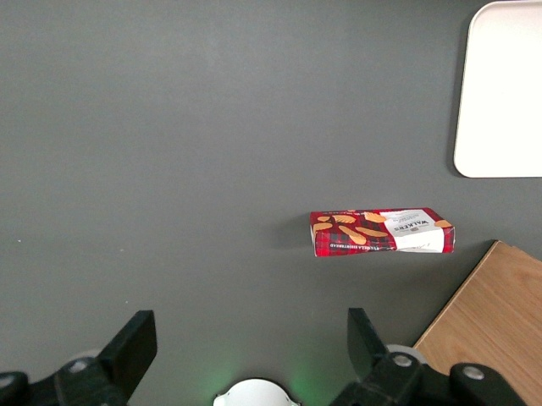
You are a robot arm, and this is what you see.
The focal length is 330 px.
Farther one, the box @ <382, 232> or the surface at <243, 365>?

It would be the surface at <243, 365>.

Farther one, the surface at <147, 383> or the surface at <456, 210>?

It would be the surface at <147, 383>.

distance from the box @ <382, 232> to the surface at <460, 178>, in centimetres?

About 18.1 cm, straight-line.

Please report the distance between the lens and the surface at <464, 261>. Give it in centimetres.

Estimated at 60.3 cm.

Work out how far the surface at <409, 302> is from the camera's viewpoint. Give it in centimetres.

It's 62.9 cm away.

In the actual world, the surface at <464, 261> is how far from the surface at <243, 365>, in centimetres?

Estimated: 48.3 cm.

